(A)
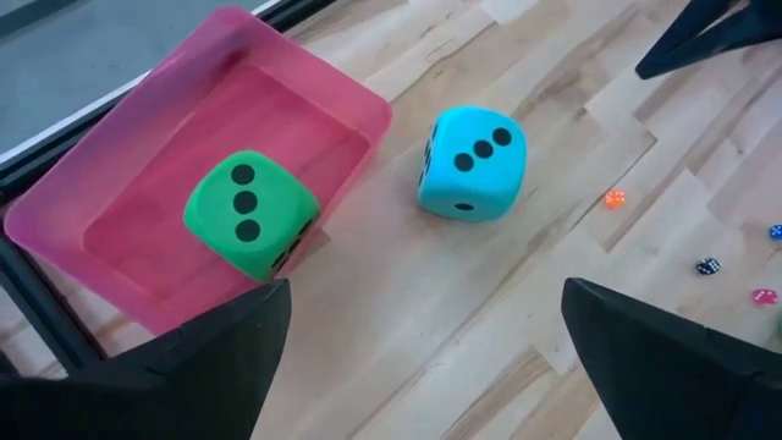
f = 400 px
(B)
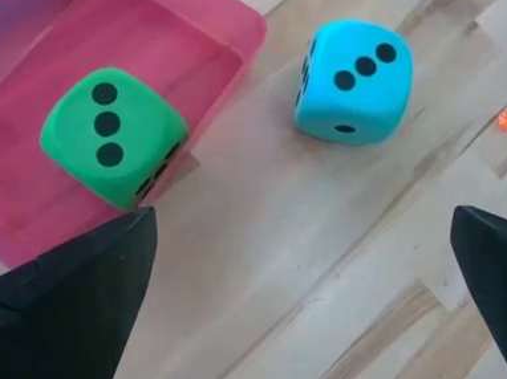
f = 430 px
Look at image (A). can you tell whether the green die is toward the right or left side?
left
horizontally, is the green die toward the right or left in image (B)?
left
